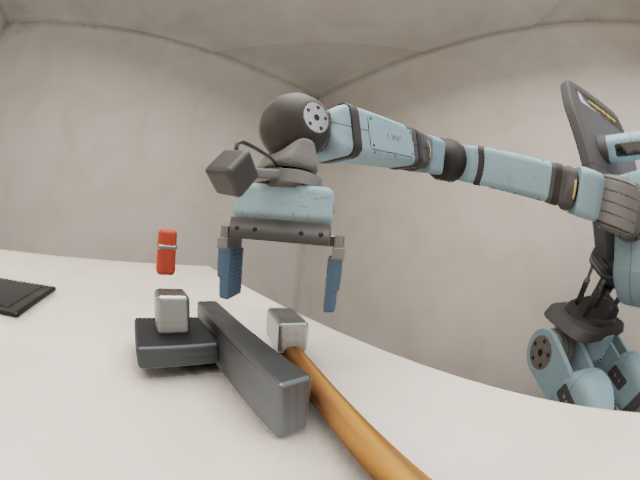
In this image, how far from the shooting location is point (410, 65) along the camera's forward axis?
1.72 metres

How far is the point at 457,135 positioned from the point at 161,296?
71.83 inches

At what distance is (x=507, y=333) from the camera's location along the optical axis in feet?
3.66

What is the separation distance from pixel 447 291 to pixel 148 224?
7.283ft

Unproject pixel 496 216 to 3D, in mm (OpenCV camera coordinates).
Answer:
(1056, -141, 1246)

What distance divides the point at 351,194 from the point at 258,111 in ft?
4.04

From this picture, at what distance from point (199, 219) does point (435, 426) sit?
2.12 m

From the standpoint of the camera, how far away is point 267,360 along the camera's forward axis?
0.592 ft

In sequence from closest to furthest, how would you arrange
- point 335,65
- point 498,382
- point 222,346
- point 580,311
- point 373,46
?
point 222,346 → point 580,311 → point 498,382 → point 373,46 → point 335,65

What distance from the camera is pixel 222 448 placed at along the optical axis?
0.12 metres

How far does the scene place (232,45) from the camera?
1716mm

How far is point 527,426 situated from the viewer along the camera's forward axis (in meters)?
0.13

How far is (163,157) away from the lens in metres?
1.68

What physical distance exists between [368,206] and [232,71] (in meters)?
1.85

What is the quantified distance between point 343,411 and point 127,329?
12.42 inches

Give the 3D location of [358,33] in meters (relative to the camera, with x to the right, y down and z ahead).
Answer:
(0.310, -1.664, 1.533)

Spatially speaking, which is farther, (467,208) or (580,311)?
(467,208)

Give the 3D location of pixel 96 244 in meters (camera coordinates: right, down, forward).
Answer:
(-1.685, 0.034, 1.370)

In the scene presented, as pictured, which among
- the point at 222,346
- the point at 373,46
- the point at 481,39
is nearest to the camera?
the point at 222,346

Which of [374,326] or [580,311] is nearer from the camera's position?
[580,311]

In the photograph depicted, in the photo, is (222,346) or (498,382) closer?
(222,346)

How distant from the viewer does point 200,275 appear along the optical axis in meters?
0.78

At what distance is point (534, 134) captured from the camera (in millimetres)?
1032
